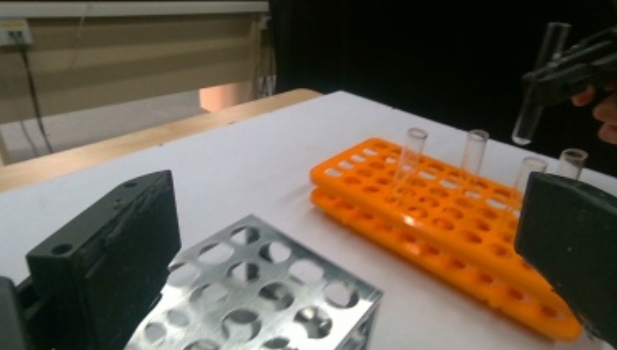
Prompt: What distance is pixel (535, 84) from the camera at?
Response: 29.2 cm

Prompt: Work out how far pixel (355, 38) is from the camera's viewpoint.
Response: 142.1 cm

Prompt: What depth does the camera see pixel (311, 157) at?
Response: 47.4 cm

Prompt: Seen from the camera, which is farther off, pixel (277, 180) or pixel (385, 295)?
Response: pixel (277, 180)

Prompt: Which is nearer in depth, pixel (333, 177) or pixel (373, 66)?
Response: pixel (333, 177)

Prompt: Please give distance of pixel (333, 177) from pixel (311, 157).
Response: 13.9 cm

